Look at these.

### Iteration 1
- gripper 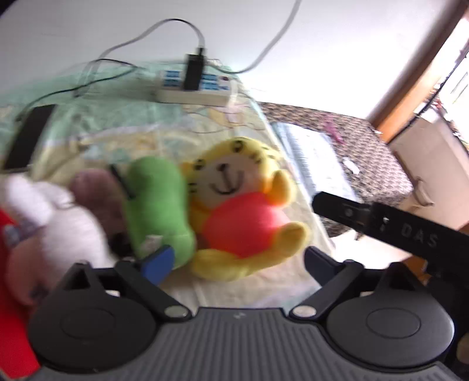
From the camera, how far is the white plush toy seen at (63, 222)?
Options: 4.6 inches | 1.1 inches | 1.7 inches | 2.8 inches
4.6 inches
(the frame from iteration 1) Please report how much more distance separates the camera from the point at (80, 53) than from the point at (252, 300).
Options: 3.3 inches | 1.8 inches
3.3 inches

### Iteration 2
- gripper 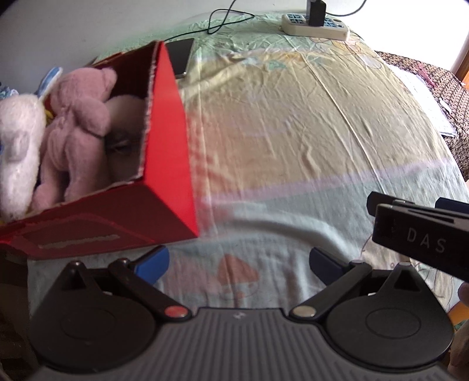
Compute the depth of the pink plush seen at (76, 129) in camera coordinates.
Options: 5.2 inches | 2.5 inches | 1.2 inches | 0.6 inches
5.2 inches
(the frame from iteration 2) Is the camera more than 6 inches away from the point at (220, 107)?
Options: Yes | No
Yes
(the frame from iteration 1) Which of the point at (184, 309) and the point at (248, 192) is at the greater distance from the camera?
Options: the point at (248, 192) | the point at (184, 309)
the point at (248, 192)
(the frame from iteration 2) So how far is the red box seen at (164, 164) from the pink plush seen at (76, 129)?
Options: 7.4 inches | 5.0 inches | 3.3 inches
3.3 inches
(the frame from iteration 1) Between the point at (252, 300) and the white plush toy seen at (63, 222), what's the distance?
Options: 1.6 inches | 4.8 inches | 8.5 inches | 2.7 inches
8.5 inches
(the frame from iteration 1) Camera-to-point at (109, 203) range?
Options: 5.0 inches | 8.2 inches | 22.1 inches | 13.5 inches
8.2 inches
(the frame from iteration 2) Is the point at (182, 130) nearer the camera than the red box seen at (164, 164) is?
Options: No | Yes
No
